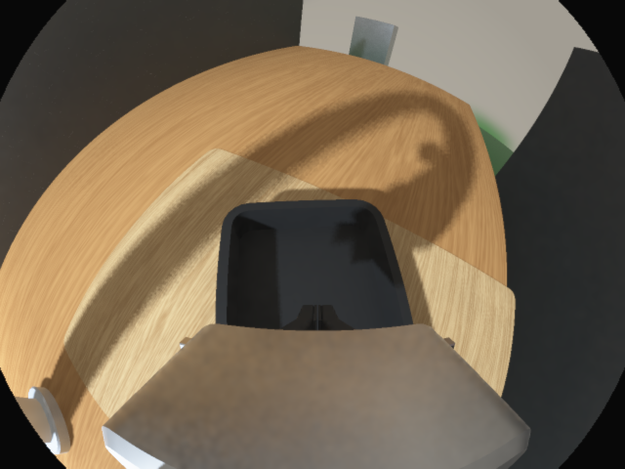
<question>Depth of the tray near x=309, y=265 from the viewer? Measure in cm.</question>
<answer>17.4 centimetres</answer>
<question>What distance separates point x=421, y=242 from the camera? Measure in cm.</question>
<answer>20.0 centimetres</answer>
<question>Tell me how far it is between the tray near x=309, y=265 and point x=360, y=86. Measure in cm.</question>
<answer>48.6 centimetres</answer>
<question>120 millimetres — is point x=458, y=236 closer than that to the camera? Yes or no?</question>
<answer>no</answer>
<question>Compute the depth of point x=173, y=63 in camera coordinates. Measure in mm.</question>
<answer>357 millimetres</answer>
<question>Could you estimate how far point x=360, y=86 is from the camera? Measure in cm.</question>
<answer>42.9 centimetres</answer>
